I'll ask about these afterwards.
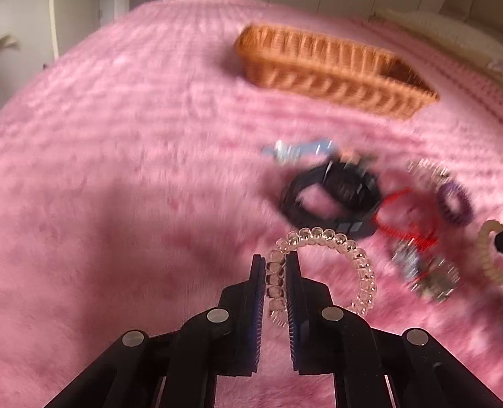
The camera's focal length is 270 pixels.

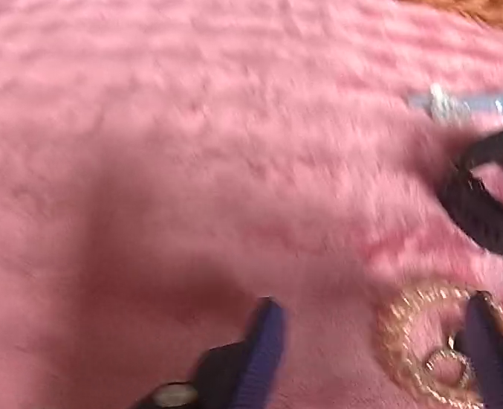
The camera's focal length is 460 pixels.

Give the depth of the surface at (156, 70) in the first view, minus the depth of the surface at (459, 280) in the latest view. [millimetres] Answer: 205 millimetres
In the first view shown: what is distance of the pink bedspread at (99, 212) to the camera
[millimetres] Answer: Approx. 180 millimetres
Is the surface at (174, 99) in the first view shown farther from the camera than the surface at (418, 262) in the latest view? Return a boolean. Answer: True
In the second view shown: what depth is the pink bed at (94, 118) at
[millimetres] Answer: Approx. 213 millimetres
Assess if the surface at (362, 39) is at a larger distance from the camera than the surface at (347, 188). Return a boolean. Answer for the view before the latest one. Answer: True
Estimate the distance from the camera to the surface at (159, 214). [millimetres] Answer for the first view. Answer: Approx. 186 millimetres
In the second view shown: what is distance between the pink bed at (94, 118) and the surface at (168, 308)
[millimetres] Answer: Approx. 110 millimetres
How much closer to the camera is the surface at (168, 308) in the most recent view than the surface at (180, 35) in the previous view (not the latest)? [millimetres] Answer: 366 millimetres
